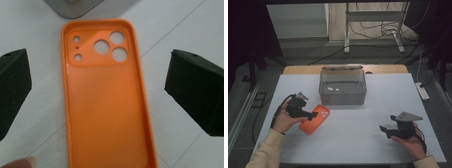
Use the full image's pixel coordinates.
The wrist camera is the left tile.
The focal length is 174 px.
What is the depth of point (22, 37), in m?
0.180
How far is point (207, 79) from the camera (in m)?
0.074
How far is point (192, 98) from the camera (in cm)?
8.3
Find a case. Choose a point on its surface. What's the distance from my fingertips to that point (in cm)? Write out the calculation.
Where the fingertips would meet: pixel (94, 66), depth ≈ 10.8 cm
Case: pixel (105, 94), depth ≈ 16.8 cm
Ahead = object depth − fingertip depth = 16.8 − 10.8 = 6.0 cm
Right of the fingertips ≈ 1.3 cm
Down from the fingertips ≈ 2.4 cm
Total distance = √(ahead² + right² + down²) = √(6.0² + 1.3² + 2.4²) = 6.6 cm
